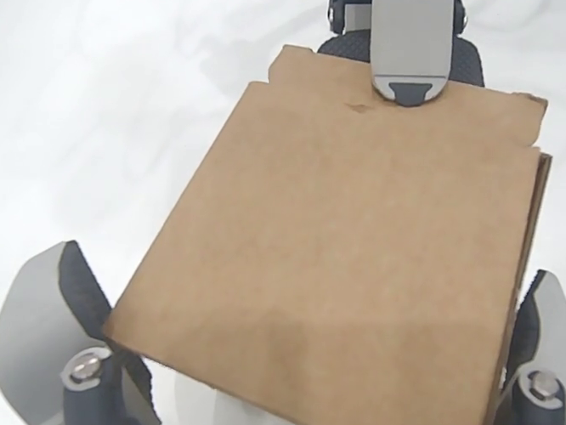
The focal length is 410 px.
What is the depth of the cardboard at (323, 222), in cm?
10.1
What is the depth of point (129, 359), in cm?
9.2
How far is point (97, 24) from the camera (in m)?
0.271
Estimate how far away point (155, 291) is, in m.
0.093
